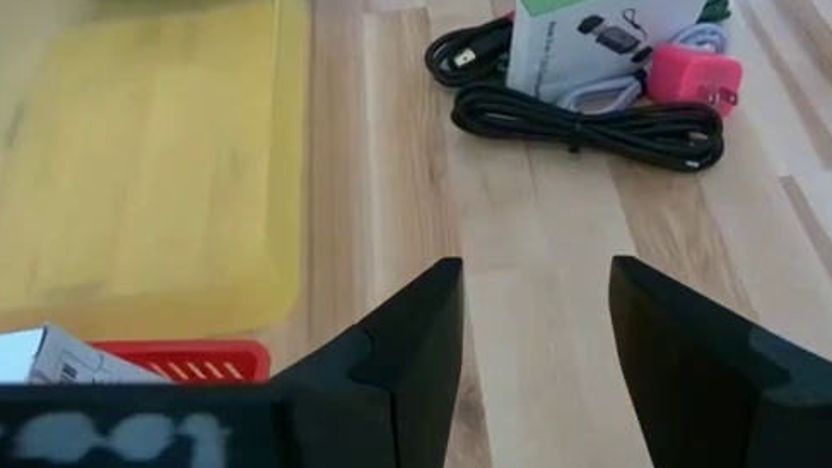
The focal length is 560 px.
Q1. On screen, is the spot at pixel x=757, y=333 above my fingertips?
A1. No.

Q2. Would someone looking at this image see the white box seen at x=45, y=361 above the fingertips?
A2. No.

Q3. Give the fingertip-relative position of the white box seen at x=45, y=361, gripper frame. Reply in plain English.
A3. It needs 4.8 in to the left, 1.3 in down and 0.7 in forward.

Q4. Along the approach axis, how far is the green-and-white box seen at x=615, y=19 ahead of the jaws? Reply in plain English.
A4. 8.0 in ahead.

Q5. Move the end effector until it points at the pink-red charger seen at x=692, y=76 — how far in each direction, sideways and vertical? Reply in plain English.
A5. Adjust 3.7 in to the right and 0.4 in up.

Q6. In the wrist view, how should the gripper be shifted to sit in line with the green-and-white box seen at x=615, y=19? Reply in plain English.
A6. 2.1 in to the right and 1.5 in up in the gripper frame.

